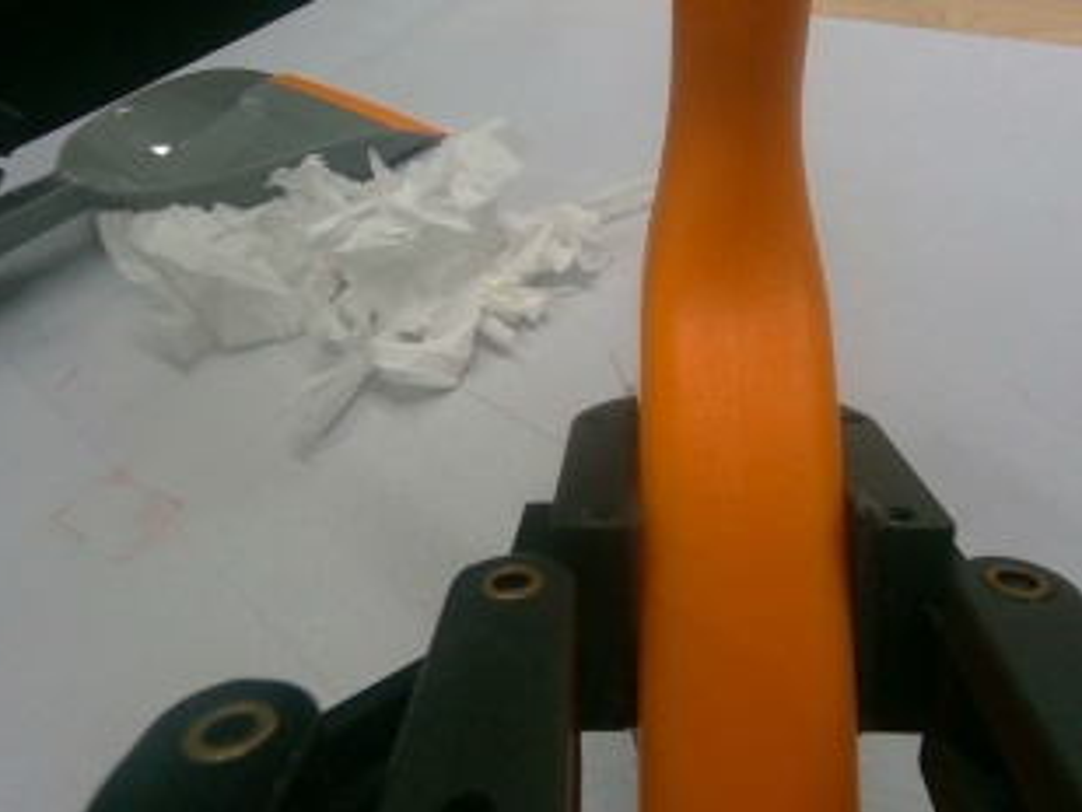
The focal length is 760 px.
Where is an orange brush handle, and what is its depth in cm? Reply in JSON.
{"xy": [747, 614], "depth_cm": 7.7}
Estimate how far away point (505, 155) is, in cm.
28.6
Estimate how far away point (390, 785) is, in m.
0.049
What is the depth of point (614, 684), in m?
0.079
